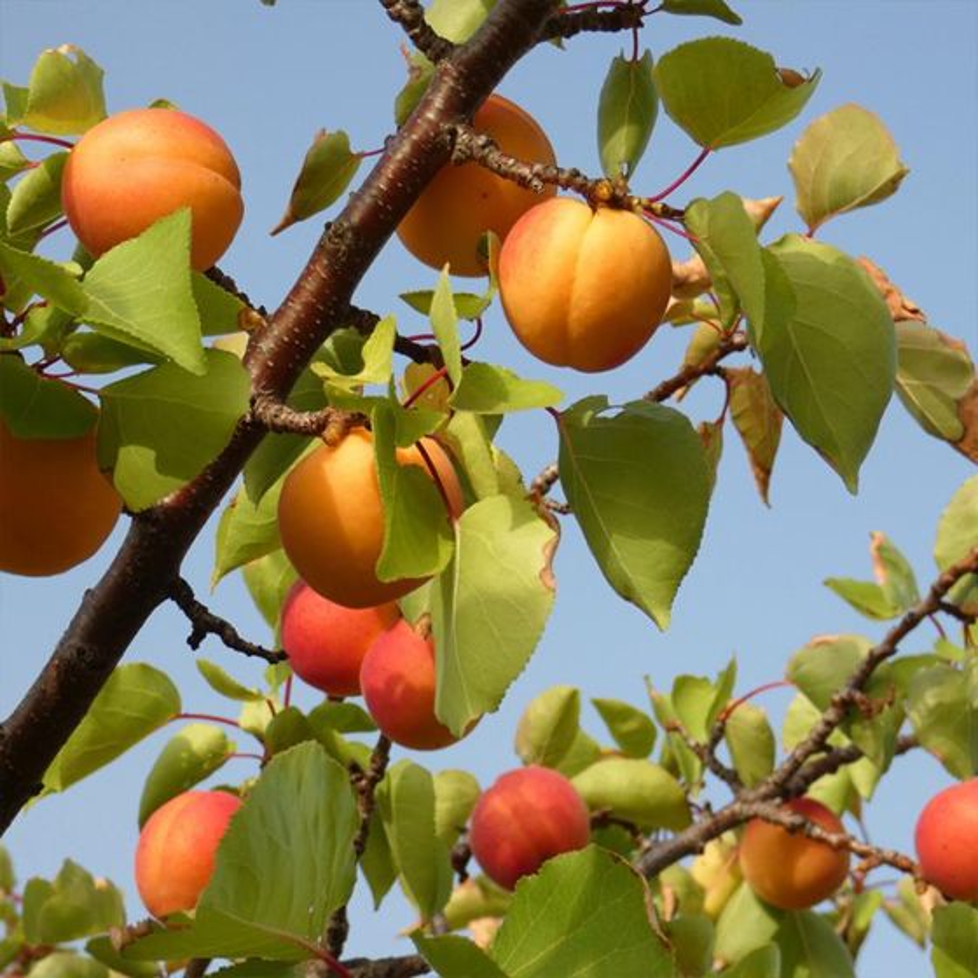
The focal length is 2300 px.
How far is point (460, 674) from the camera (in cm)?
54.9
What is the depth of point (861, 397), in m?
0.582
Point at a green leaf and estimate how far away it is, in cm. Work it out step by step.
Pixel: (830, 355)
Edge pixels: (814, 241), (851, 491)
Apparent size = √((851 - 814)² + (491 - 241)²) = 253 px
Physical size ≈ 6.4 cm
Distance from the camera = focal length × physical size / apparent size = 2300 × 6.4 / 253 = 58.2 cm
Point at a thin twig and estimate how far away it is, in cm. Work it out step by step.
Pixel: (213, 626)
Edge pixels: (170, 594), (273, 662)
Apparent size = √((273 - 170)² + (662 - 594)²) = 123 px
Physical size ≈ 3.4 cm
Distance from the camera = focal length × physical size / apparent size = 2300 × 3.4 / 123 = 63.6 cm
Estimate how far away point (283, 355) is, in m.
0.587
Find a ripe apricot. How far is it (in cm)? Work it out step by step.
Pixel: (348, 517)
Edge pixels: (316, 589), (372, 437)
Apparent size = √((372 - 316)² + (589 - 437)²) = 162 px
Physical size ≈ 3.9 cm
Distance from the camera = focal length × physical size / apparent size = 2300 × 3.9 / 162 = 55.4 cm
